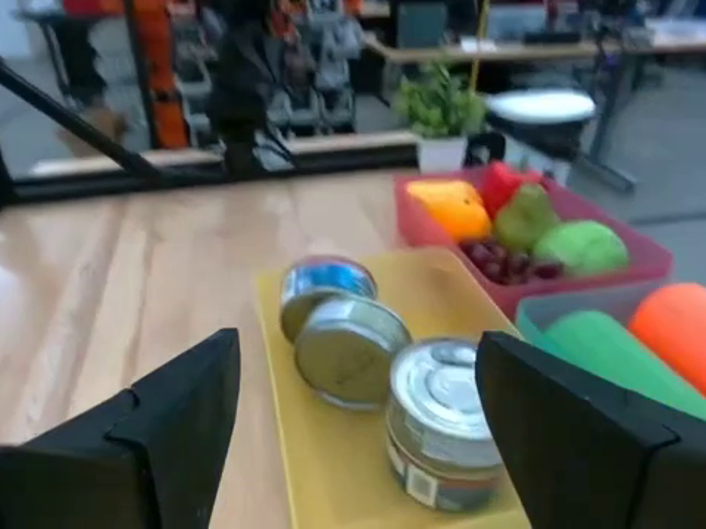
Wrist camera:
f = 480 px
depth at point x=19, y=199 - 66.2 centimetres
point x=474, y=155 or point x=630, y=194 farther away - Point x=630, y=194
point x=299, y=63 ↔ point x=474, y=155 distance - 34.6 centimetres
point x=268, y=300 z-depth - 41.9 centimetres
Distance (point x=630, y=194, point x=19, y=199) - 286.3 centimetres
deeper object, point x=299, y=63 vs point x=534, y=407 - Point x=299, y=63
